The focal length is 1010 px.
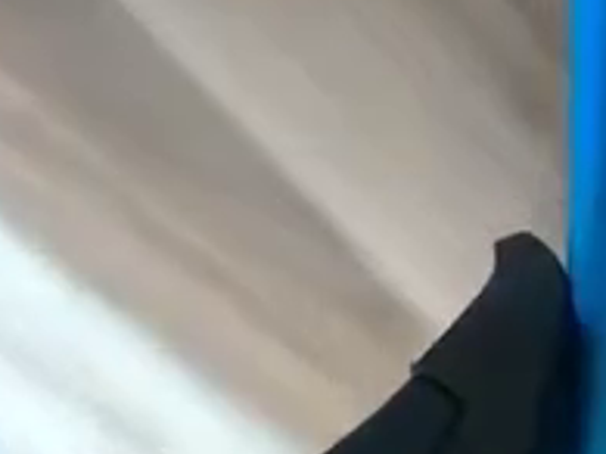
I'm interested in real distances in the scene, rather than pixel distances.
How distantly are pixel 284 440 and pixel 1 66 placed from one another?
2.69 inches

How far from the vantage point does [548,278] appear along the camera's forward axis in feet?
0.31

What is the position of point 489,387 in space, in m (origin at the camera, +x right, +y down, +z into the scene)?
(0.013, 0.011, 0.072)

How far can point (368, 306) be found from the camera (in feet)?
0.46

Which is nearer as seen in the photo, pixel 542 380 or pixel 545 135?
pixel 542 380

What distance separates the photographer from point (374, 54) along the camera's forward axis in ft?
0.38

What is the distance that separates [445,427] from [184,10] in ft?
0.21

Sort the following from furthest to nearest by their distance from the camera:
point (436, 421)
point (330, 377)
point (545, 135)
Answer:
point (330, 377) > point (545, 135) > point (436, 421)

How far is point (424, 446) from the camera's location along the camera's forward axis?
6.5cm

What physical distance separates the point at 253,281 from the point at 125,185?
0.02 m

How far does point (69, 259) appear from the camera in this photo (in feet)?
0.47

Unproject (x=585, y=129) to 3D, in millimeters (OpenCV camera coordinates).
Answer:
(21, -7, 72)

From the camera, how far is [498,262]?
0.10m

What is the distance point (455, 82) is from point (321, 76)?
15 millimetres

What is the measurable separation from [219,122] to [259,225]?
0.051ft

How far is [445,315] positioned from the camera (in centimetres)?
13.8

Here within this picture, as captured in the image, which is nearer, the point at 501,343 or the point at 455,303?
the point at 501,343

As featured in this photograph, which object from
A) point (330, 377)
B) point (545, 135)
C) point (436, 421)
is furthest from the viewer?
point (330, 377)

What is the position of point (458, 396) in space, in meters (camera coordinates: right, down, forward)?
(0.011, 0.012, 0.072)

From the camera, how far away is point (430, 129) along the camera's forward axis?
120mm

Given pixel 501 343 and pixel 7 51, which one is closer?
pixel 501 343

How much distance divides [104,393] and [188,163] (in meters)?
0.04

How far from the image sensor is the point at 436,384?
2.91 inches
